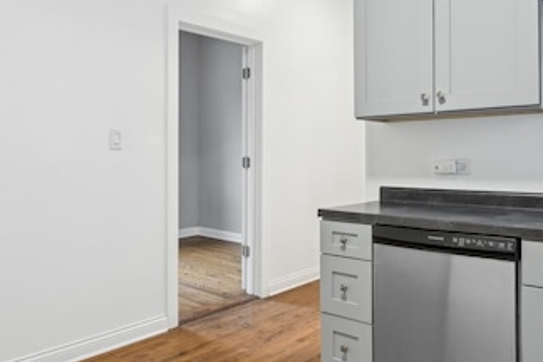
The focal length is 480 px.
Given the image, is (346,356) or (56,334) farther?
(56,334)

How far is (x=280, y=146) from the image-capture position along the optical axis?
407 cm

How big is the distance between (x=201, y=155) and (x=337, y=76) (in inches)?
115

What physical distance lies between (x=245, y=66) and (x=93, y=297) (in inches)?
83.3

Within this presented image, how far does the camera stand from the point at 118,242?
3.02 m

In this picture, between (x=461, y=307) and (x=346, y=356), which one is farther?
(x=346, y=356)

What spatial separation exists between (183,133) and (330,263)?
15.7 feet

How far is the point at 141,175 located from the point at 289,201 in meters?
1.46

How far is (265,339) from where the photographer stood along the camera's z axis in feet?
10.3

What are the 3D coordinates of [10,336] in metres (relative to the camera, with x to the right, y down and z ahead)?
(-1.35, 0.81, 2.58)

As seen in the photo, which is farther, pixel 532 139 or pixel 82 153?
pixel 82 153

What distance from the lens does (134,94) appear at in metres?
3.07

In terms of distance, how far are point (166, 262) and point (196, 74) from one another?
13.8 ft

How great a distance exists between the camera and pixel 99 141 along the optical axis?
2.91 m

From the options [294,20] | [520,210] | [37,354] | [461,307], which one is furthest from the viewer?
[294,20]

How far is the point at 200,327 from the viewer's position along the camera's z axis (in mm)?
3353

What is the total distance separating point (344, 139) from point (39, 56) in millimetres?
2923

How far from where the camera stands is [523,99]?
206 cm

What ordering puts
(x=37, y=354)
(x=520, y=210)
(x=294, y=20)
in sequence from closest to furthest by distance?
(x=520, y=210) → (x=37, y=354) → (x=294, y=20)

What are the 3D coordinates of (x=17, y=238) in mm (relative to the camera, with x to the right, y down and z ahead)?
(-1332, 303, 2593)

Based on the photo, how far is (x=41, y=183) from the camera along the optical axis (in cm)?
268

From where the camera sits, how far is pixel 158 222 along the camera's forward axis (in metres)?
3.23

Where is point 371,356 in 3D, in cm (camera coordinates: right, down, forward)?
(46, 80, 221)
